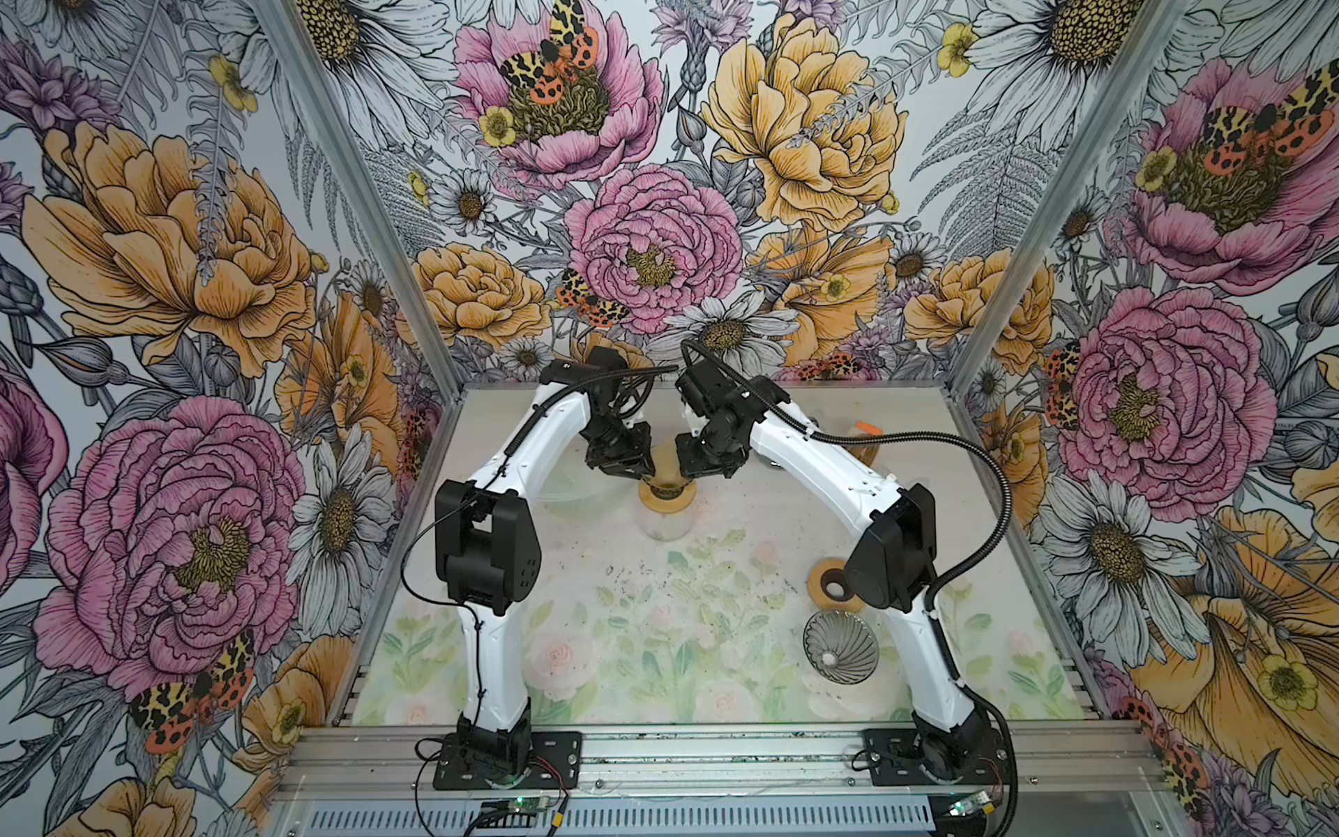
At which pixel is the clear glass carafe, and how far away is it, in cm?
(664, 527), 100.5 cm
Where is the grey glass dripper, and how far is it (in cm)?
(840, 644), 82.9 cm
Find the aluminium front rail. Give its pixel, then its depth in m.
(1117, 758), 0.765 m
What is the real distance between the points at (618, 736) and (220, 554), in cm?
57.4
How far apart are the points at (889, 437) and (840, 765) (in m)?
0.517
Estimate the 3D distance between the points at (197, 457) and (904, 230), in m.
1.136
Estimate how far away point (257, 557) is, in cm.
70.2
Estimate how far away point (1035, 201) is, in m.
0.960
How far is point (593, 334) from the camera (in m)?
1.179
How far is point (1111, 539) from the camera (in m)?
0.841
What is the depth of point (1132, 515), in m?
0.803
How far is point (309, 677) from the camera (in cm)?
79.7
